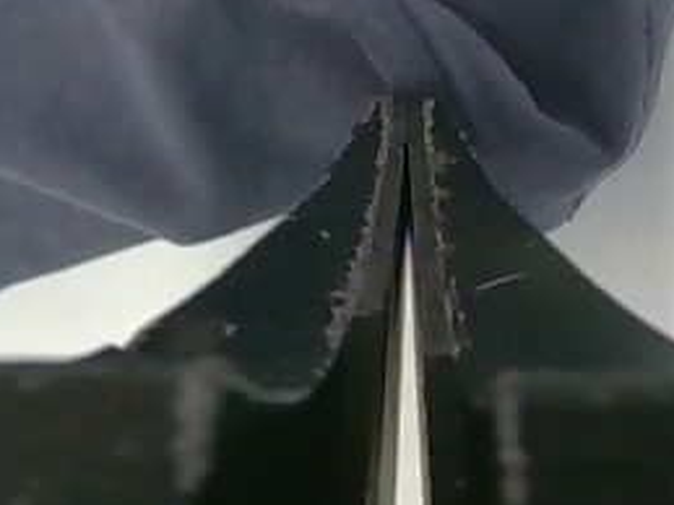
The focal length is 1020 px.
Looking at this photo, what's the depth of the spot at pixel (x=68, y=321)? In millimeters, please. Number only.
257
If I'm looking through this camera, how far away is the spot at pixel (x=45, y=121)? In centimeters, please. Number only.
21.4
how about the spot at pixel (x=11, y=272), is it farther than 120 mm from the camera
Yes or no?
yes
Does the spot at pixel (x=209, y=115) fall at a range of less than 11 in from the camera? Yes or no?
yes
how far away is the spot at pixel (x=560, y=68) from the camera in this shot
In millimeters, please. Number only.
175
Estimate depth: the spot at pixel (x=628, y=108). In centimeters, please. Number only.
18.0
